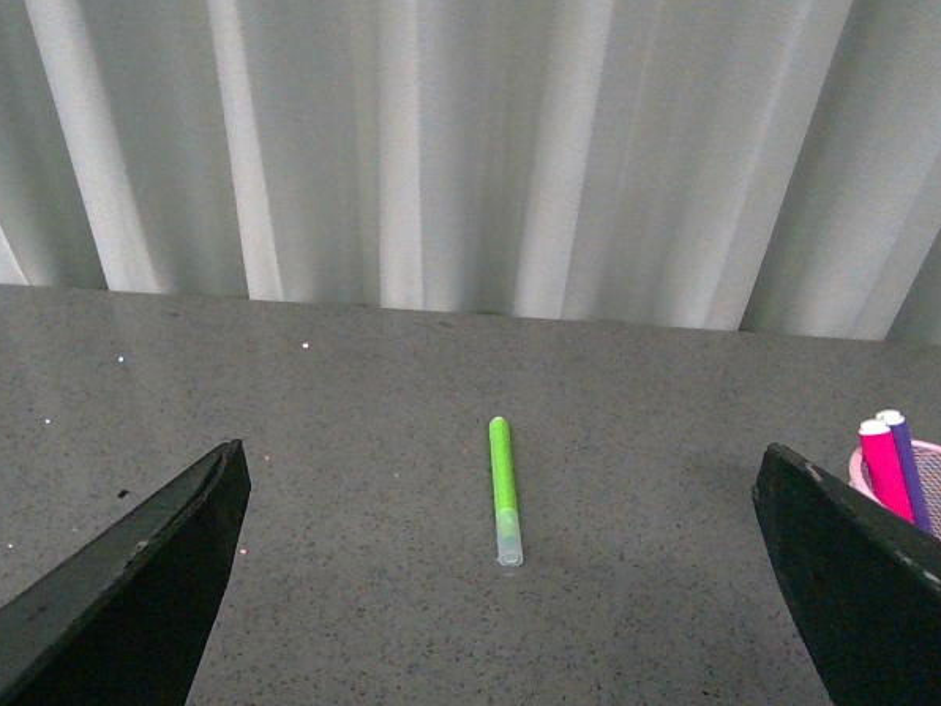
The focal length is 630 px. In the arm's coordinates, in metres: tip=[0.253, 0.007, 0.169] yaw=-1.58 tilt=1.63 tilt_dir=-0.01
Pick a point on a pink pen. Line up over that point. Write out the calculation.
Pink pen: at (875, 433)
Spot straight below the gripper: below the picture
Offset right in the picture ≈ 0.224 m
Offset up in the picture ≈ 0.187 m
Picture right, in the arm's axes = (cos(yaw), sin(yaw)) = (cos(-1.58), sin(-1.58)) = (-0.009, -1.000)
Picture up, in the arm's axes = (-sin(yaw), cos(yaw)) = (1.000, -0.009)
Move = offset right × picture right + offset up × picture up = 0.224 × (-0.009, -1.000) + 0.187 × (1.000, -0.009) = (0.185, -0.226) m
Target = tip + move = (0.253, 0.007) + (0.185, -0.226) = (0.438, -0.219) m
Length of the move = √(0.185² + (-0.226)²) = 0.292 m
Already lined up (within 0.02 m)? 0.292 ≥ 0.02, so no
